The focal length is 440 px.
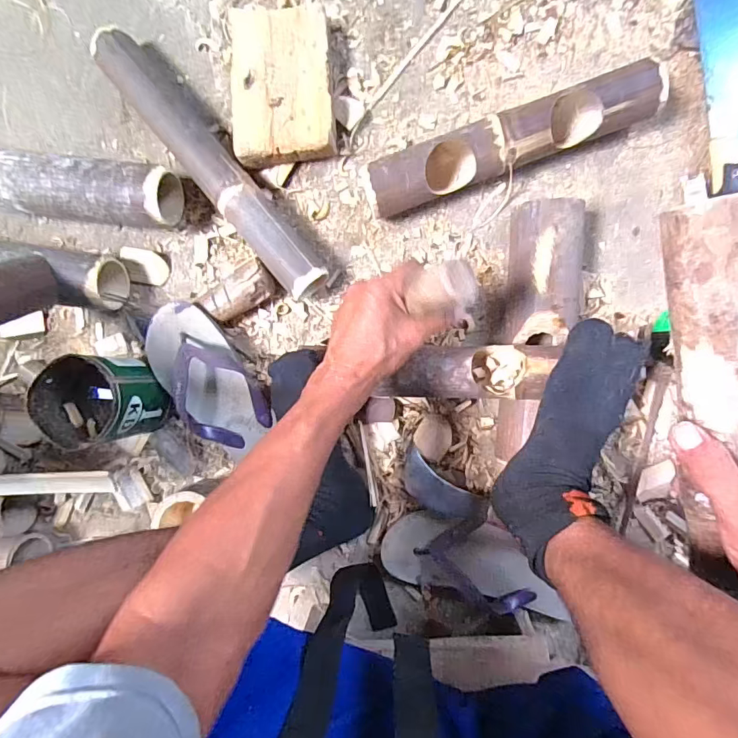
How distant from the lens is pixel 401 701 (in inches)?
12.89

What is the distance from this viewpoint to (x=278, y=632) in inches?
15.95

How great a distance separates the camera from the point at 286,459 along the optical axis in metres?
0.334

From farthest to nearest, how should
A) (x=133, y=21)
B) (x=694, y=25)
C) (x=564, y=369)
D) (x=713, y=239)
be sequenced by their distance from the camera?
(x=133, y=21) > (x=694, y=25) > (x=564, y=369) > (x=713, y=239)

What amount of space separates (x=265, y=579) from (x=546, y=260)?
40.4 centimetres

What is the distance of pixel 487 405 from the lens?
0.547 metres

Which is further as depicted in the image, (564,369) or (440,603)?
(440,603)

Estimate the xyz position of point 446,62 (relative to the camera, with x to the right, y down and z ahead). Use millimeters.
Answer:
(91, -360, 518)

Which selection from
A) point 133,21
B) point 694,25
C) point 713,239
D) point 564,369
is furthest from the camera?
point 133,21

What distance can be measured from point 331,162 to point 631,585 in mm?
513

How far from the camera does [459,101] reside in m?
0.521

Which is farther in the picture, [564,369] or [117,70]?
[117,70]

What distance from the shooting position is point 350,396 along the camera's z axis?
0.369m

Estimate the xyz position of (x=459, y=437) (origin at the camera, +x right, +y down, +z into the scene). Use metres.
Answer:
(0.113, 0.086, 0.555)

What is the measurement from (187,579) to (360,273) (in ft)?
1.257

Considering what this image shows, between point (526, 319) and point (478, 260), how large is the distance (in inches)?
4.02

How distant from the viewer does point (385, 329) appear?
386 millimetres

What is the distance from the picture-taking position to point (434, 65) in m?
0.518

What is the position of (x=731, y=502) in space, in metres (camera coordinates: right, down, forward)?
(0.223, 0.082, 0.271)

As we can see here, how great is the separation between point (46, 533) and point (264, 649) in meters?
0.417

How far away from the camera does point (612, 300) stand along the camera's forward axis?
52.2 centimetres

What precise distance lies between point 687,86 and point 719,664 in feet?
1.869

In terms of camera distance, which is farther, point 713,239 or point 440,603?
point 440,603
